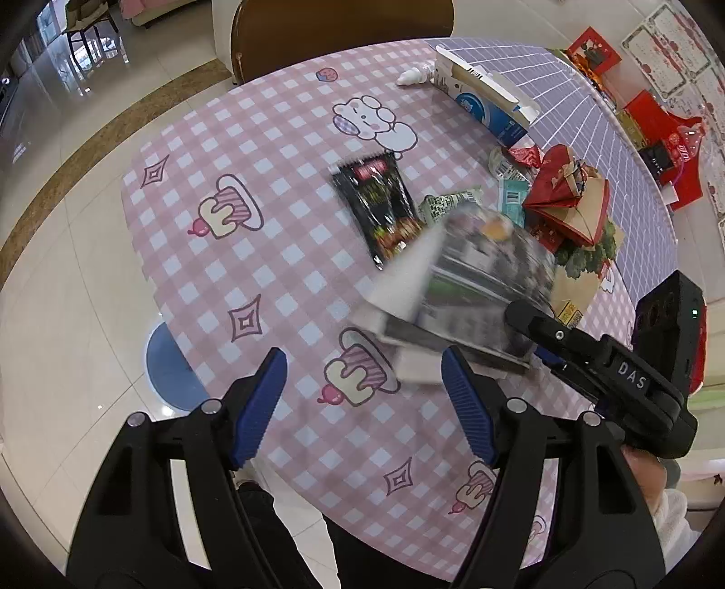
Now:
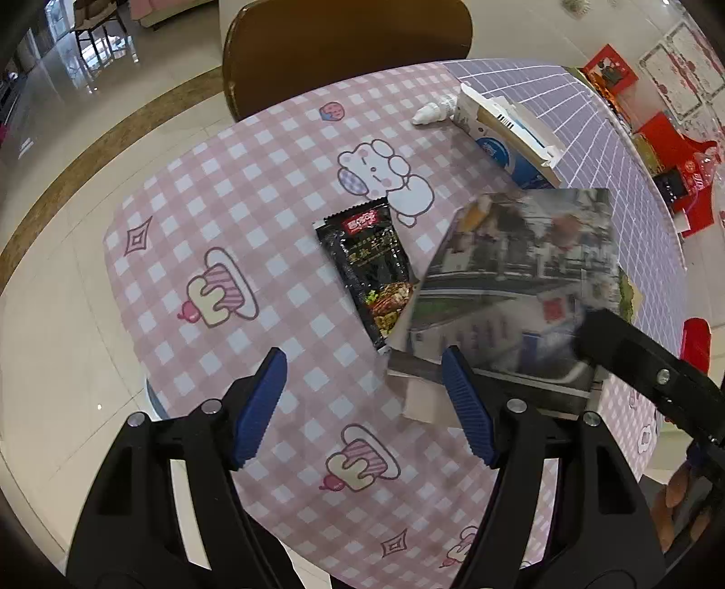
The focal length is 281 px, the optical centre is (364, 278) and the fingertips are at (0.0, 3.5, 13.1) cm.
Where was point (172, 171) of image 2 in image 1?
[188, 119]
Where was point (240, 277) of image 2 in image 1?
[248, 196]
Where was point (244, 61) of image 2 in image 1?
[250, 36]
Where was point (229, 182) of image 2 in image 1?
[239, 125]
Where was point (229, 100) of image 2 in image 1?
[236, 69]
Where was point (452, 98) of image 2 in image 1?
[431, 63]
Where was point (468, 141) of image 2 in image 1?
[447, 100]
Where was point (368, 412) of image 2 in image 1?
[365, 318]
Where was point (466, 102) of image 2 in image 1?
[441, 62]
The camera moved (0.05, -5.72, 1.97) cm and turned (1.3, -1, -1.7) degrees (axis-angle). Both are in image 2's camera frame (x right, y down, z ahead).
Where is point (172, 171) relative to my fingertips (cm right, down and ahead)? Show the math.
Same point in image 1: (188, 119)
Lens distortion: too large to triangulate
Depth ≈ 16.8 cm
Right of the camera ≈ -14.9 cm
Down from the camera ≈ -8.3 cm
Offset = (right, down, depth) - fingertips = (-14.9, -8.3, 16.8) - (0.0, 3.5, 13.1) = (-14.9, -11.8, 3.7) cm
Between the fingers? no
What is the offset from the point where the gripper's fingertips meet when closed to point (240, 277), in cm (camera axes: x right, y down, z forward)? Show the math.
Same point in image 1: (248, 196)
Lens distortion: too large to triangulate
Depth ≈ 16.8 cm
Right of the camera ≈ -7.9 cm
Down from the camera ≈ 0.0 cm
Offset = (right, down, depth) - fingertips = (-7.9, 0.0, 16.8) - (0.0, 3.5, 13.1) = (-7.9, -3.5, 3.7) cm
Between the fingers? no
